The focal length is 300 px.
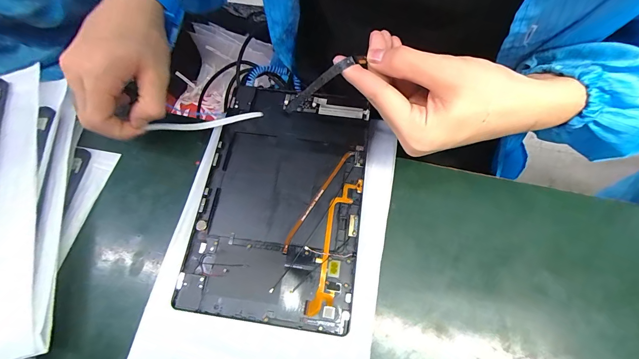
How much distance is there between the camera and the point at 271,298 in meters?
0.260

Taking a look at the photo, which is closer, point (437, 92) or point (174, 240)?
point (437, 92)

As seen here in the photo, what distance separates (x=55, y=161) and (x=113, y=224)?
8.4 cm

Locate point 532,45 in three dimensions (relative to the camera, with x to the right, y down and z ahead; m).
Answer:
(0.164, -0.103, 0.229)

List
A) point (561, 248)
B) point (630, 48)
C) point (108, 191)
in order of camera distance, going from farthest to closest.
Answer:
point (108, 191) → point (561, 248) → point (630, 48)

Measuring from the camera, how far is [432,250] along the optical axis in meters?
0.276

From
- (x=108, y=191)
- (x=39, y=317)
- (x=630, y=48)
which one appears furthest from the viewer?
(x=108, y=191)

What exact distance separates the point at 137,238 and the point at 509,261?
34.6cm

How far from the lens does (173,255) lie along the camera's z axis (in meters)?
0.274

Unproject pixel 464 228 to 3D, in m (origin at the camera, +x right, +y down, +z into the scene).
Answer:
(0.137, 0.046, 0.281)

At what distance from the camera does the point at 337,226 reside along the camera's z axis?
0.282 m

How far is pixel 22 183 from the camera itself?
0.886 ft

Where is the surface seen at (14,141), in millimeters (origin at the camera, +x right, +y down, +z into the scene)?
(-291, -36, 284)

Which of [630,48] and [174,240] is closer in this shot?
[630,48]

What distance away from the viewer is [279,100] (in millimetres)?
336

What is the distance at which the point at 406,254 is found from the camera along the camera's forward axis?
274 mm

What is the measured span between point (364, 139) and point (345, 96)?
0.057 m

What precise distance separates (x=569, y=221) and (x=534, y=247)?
4.5 cm

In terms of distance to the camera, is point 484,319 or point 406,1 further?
point 484,319

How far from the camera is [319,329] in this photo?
24.9 cm

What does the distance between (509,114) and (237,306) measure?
0.261 m

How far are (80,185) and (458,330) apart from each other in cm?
38.0

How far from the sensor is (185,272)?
0.268 metres
